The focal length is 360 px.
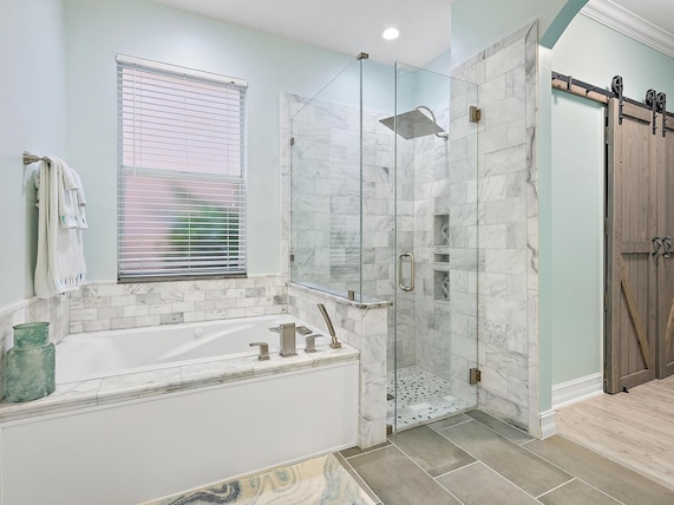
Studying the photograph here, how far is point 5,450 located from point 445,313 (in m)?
2.44

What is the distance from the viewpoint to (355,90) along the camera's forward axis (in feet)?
7.68

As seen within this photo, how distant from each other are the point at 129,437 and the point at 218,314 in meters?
1.36

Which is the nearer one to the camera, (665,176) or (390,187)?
(390,187)

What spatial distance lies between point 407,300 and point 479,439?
924mm

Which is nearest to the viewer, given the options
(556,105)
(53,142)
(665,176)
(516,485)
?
(516,485)

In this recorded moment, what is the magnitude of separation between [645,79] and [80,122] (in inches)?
174

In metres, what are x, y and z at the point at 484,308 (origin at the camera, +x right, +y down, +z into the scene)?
(1.00, 0.38, 2.47)

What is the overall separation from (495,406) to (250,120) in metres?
2.78

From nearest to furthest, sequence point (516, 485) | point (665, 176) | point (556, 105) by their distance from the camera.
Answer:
point (516, 485) < point (556, 105) < point (665, 176)

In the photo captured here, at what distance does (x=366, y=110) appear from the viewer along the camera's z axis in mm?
2290

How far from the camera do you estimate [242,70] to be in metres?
2.91

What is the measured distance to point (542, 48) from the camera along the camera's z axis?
2.10m

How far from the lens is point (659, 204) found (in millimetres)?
3069

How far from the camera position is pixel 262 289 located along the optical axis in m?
3.00

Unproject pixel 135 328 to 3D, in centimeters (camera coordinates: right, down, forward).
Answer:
(-146, 55, 258)

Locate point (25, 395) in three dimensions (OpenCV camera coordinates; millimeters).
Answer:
(-1211, 557, 1382)

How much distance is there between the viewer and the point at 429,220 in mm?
2581

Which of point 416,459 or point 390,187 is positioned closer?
point 416,459

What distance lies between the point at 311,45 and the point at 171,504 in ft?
11.0

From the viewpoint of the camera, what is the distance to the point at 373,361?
2084mm

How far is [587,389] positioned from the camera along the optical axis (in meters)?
2.68
